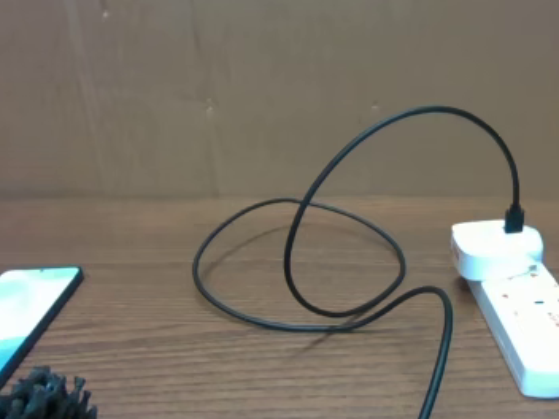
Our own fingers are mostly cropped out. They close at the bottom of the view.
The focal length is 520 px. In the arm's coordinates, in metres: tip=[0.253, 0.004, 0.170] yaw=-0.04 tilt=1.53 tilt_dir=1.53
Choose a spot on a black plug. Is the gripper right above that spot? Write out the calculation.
Black plug: pixel (513, 226)
Where the gripper would land: below the image
Error right in the image ≈ 0.134 m
Error up in the image ≈ 0.296 m
Image right, in the arm's axes = (cos(yaw), sin(yaw)) = (cos(-0.04), sin(-0.04)) = (0.999, -0.040)
Image up, in the arm's axes = (-sin(yaw), cos(yaw)) = (0.040, 0.999)
Move = error right × image right + error up × image up = 0.134 × (0.999, -0.040) + 0.296 × (0.040, 0.999) = (0.146, 0.290) m
Goal = tip + move = (0.253, 0.004) + (0.146, 0.290) = (0.399, 0.294) m
Distance to move = √(0.146² + 0.290²) = 0.325 m
Lined up (within 0.02 m)? 0.325 ≥ 0.02, so no
